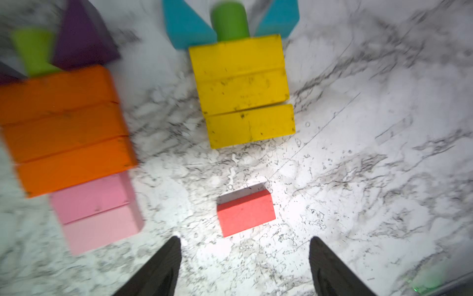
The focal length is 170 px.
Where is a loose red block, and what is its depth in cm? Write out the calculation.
Location: (245, 212)
Edge pixels: (219, 221), (272, 204)
Size in the image = √((272 - 219)² + (221 - 204)²) = 56 px
Real size ≈ 5.8 cm
Depth = focal length × real size / size in the image = 170 × 5.8 / 56 = 17.6 cm
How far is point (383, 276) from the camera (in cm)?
23.2
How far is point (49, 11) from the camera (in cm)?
14.0
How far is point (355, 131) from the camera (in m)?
0.197
